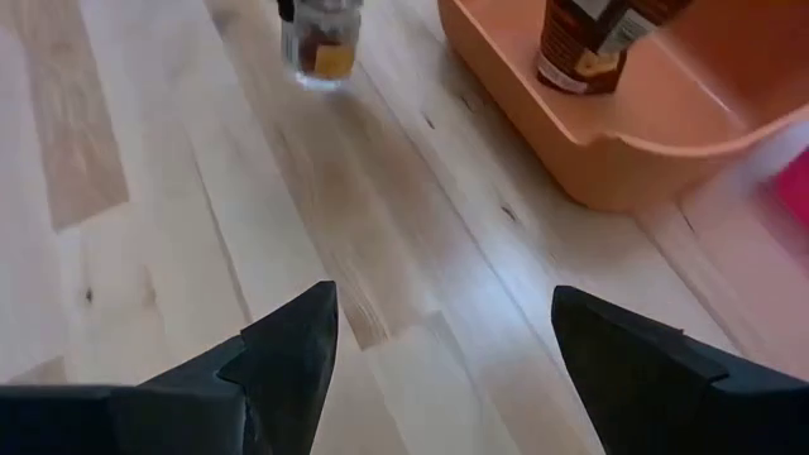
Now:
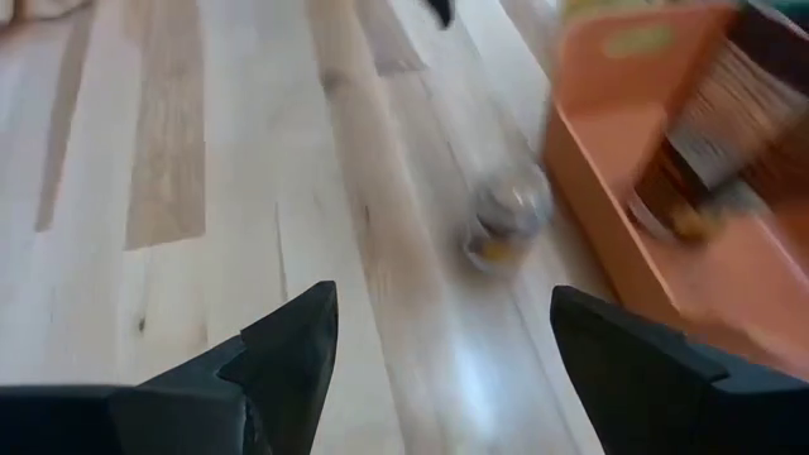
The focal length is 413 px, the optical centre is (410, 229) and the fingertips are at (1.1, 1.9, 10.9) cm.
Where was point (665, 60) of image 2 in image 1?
out of view
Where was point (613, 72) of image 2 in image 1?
out of view
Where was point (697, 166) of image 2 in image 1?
[584, 3]
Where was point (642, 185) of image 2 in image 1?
[545, 43]
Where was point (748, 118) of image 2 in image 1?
out of view
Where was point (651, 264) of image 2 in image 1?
[558, 123]
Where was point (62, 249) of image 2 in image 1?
out of view
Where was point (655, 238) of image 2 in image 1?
[568, 92]
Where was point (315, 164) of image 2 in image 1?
[224, 106]
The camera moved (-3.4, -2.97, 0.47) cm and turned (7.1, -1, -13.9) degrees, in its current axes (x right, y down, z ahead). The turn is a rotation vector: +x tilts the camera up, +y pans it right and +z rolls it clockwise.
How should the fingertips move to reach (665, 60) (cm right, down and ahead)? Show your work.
In image 1: out of view, so can't triangulate
Depth ~ 26.3 cm
Right of the camera ~ 16.5 cm
Down from the camera ~ -11.0 cm
From the fingertips = (right, down, depth) - fingertips = (16.5, -11.0, 26.3) - (1.1, 1.9, 10.9) = (15.4, -12.9, 15.4) cm
Is that point where the fingertips would close? no
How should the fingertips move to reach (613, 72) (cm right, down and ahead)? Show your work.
In image 1: out of view, so can't triangulate
Depth ~ 26.1 cm
Right of the camera ~ 13.0 cm
Down from the camera ~ -10.0 cm
From the fingertips = (right, down, depth) - fingertips = (13.0, -10.0, 26.1) - (1.1, 1.9, 10.9) = (11.9, -11.9, 15.2) cm
Is that point where the fingertips would close? no
